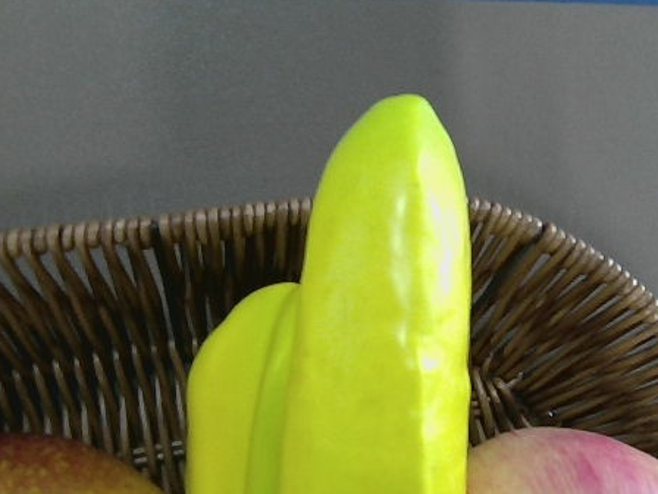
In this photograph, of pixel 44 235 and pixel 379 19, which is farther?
pixel 379 19

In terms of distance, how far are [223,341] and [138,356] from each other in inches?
1.97

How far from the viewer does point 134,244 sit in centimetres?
18.5

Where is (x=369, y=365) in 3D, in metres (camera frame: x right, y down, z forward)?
(0.008, 0.023, 0.133)

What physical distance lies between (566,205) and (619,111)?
4.1cm

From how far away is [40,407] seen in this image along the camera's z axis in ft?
0.698

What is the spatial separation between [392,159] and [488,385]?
107mm

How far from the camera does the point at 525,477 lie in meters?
0.161

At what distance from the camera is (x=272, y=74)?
0.231m

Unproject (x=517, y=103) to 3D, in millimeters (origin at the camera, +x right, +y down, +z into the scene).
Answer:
(67, -51, 240)

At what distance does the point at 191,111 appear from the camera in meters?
0.227

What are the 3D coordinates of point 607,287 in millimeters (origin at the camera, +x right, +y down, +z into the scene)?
(82, 12, 195)

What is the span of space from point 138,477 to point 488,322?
11.5 cm

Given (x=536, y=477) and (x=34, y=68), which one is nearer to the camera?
(x=536, y=477)

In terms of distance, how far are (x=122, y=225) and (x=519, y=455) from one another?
12.0cm

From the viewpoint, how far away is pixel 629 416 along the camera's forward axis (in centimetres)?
21.1

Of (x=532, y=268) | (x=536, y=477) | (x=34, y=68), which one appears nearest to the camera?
(x=536, y=477)

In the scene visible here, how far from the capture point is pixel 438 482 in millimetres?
128

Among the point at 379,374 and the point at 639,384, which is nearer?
the point at 379,374

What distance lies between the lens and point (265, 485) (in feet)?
0.490

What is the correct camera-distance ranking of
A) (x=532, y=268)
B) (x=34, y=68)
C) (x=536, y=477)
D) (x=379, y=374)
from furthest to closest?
(x=34, y=68) > (x=532, y=268) > (x=536, y=477) > (x=379, y=374)

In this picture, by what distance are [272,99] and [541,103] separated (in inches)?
3.74

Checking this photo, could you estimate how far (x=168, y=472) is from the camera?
8.29 inches
